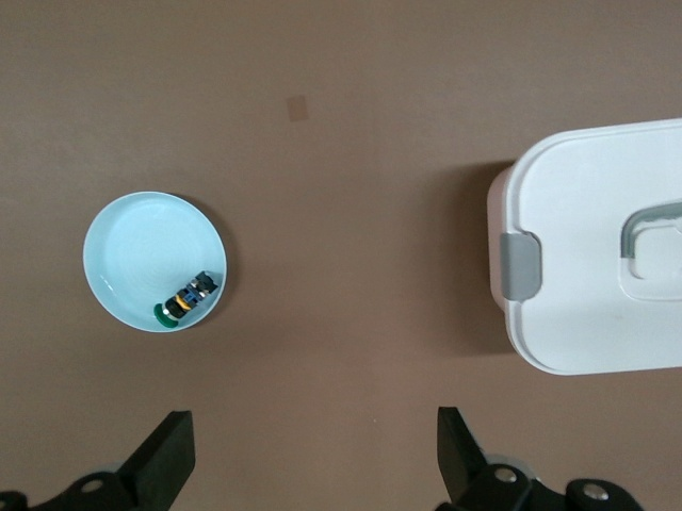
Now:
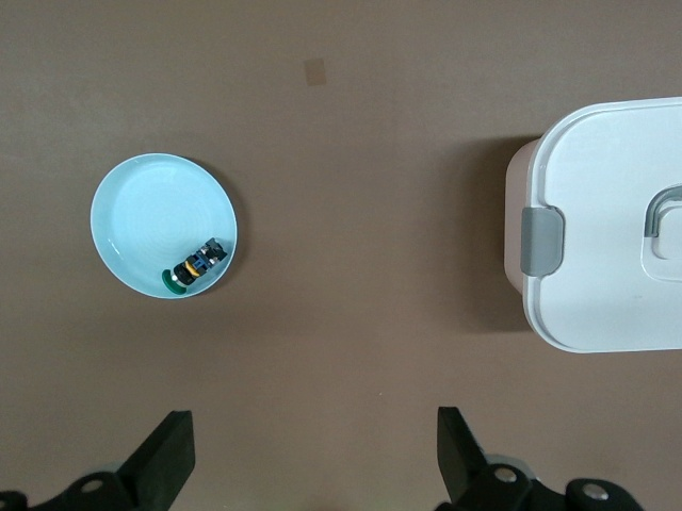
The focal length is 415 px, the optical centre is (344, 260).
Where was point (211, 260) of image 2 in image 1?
[201, 293]
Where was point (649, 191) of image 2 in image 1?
[621, 213]
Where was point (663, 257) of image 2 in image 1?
[640, 277]
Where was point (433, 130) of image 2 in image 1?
[414, 159]
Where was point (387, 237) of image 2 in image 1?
[374, 264]
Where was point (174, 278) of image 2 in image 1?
[165, 312]
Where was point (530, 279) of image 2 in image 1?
[511, 303]
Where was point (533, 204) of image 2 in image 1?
[509, 230]
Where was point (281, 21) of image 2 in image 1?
[263, 62]
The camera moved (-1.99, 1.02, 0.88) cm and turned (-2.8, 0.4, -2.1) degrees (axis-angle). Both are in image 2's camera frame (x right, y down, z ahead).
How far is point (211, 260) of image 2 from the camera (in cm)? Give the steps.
Match in image 1: (201, 293)
Lens distortion: small
Without the rotation = (201, 293) rotated by (2.8, -0.4, 2.1) degrees = (197, 267)
Disparity in x = 197 - 211 = -14 px
Pixels from centre = 197 - 344 = -147 px
Depth = (focal length * move right - pixels from centre * move ahead) / disparity = (415 * (-1.99) - (-147) * 0.88) / (-14) = (-825.85 - (-129.36)) / (-14) = -696.49 / (-14) = 49.7 cm
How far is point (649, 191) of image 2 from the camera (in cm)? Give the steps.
Match in image 1: (621, 213)
Lens distortion: small
Without the rotation = (621, 213) rotated by (2.8, -0.4, 2.1) degrees = (620, 203)
Disparity in x = 620 - 649 = -29 px
Pixels from centre = 620 - 344 = 276 px
Depth = (focal length * move right - pixels from centre * move ahead) / disparity = (415 * (-1.99) - 276 * 0.88) / (-29) = (-825.85 - 242.88) / (-29) = -1068.73 / (-29) = 36.9 cm
